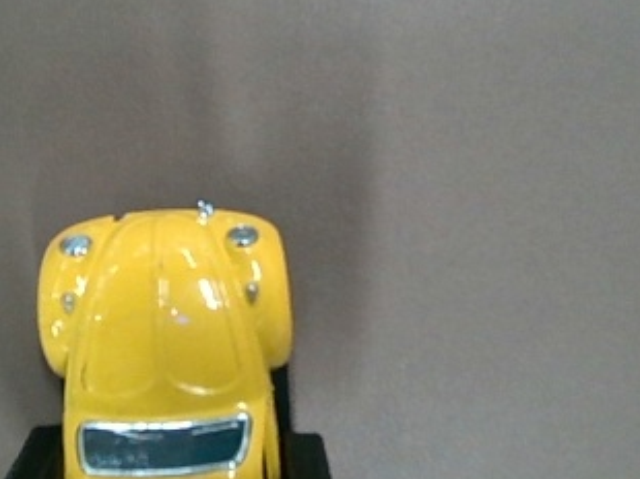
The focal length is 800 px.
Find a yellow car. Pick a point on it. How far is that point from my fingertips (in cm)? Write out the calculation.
Where the fingertips would meet: pixel (181, 475), depth ≈ 16.4 cm
Yellow car: pixel (162, 306), depth ≈ 13.3 cm
Ahead = object depth - fingertip depth = 13.3 - 16.4 = -3.1 cm
Right of the fingertips ≈ -0.1 cm
Down from the fingertips ≈ -4.0 cm
Total distance = √(ahead² + right² + down²) = √((-3.1)² + (-0.1)² + (-4.0)²) = 5.1 cm
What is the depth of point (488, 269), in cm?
16.6
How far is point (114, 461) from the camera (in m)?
0.13
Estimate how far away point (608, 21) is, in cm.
16.2
